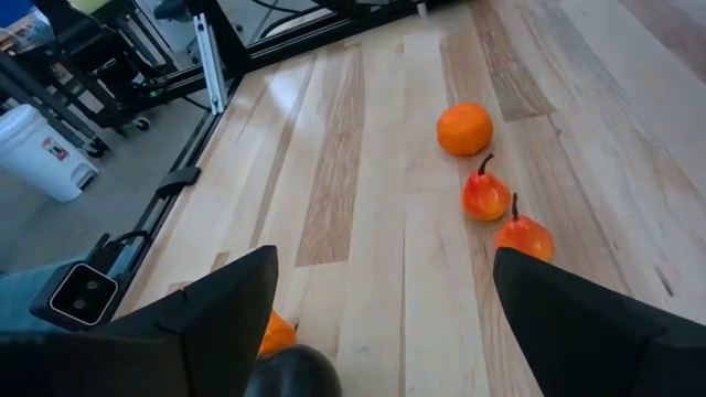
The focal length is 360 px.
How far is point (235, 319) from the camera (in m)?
0.078
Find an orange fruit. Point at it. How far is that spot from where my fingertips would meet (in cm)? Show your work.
Where the fingertips would meet: pixel (390, 262), depth ≈ 10.9 cm
Orange fruit: pixel (464, 125), depth ≈ 27.7 cm
Ahead = object depth − fingertip depth = 27.7 − 10.9 = 16.8 cm
Right of the fingertips ≈ 7.4 cm
Down from the fingertips ≈ -7.8 cm
Distance = √(ahead² + right² + down²) = √(16.8² + 7.4² + (-7.8)²) = 19.9 cm
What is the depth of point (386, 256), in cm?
25.8
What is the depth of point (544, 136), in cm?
27.6
